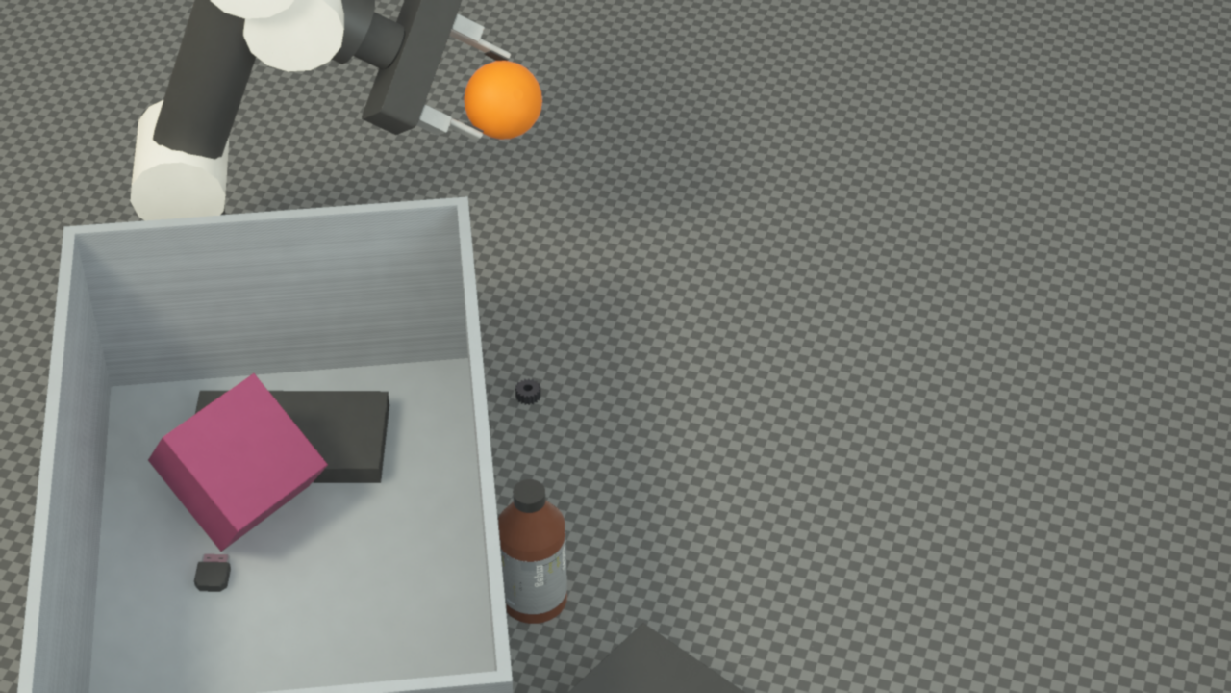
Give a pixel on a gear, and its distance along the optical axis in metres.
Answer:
(528, 392), 2.337 metres

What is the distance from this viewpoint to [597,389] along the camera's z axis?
2.357m

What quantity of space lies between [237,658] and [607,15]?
1063 millimetres

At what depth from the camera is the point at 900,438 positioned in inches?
90.77

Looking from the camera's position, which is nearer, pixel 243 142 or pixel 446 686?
pixel 446 686

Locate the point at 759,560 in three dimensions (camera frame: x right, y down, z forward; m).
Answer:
(0.141, 0.210, 2.192)

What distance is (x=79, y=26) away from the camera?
2.807m

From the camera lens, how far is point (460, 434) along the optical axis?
2308 mm

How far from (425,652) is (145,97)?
0.923 metres

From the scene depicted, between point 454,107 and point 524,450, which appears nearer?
point 524,450

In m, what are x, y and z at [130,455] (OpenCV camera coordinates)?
(-0.497, 0.112, 2.290)

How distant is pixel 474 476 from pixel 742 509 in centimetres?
27.4

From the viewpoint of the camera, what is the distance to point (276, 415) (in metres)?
2.189

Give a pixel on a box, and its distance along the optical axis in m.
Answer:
[237,461], 2.158 m

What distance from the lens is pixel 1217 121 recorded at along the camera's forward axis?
8.742 ft

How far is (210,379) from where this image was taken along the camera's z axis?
236.6cm

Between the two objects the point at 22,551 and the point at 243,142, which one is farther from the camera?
the point at 243,142

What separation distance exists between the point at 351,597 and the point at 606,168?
0.681m

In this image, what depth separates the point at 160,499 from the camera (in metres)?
2.248
